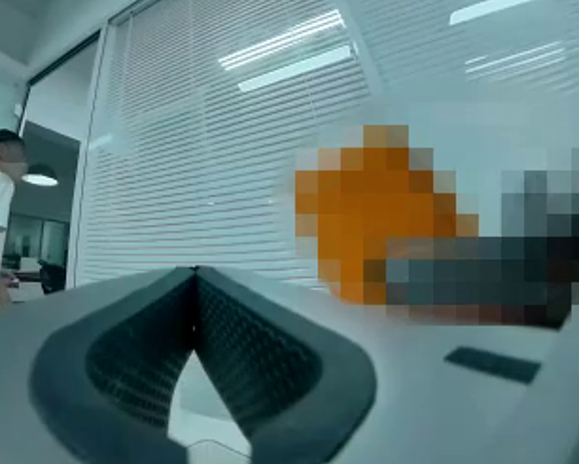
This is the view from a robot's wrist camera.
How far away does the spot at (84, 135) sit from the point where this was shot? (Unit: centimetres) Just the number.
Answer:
94.7
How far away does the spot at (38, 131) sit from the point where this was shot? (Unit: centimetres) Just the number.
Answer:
162.8
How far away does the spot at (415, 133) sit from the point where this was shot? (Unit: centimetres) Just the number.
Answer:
64.9
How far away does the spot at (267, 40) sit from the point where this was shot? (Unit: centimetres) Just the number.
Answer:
76.8
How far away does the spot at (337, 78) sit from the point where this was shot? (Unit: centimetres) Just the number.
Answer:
70.6
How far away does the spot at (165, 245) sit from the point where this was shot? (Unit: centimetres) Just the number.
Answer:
82.3
